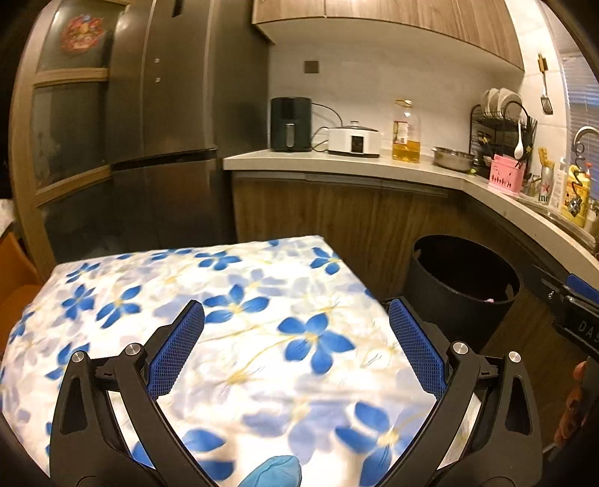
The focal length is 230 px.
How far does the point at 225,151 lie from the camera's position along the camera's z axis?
874mm

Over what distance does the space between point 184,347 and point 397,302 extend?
10.3 centimetres

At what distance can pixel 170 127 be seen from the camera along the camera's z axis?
72.4 centimetres

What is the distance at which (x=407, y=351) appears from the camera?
0.086m

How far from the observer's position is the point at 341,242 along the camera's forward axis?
92.9cm

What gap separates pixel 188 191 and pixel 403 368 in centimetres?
90.1

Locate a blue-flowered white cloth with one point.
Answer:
[187, 300]

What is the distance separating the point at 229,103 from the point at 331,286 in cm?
85.6

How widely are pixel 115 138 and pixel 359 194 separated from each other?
1.206 metres

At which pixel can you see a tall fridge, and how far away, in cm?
(149, 150), 78.3 cm

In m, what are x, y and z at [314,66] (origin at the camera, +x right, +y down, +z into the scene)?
(0.104, -1.036, 1.084)

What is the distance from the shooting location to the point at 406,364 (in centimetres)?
23.1

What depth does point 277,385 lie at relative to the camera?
20.6 centimetres

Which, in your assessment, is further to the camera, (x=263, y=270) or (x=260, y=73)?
(x=260, y=73)

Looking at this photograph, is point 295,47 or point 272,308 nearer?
point 272,308

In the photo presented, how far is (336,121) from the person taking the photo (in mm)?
1200

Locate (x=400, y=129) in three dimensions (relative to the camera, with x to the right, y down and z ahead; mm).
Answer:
(517, -542, 964)

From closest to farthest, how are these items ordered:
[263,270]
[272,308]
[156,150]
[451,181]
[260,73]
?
[272,308]
[263,270]
[451,181]
[156,150]
[260,73]

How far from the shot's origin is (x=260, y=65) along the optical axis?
3.318 ft
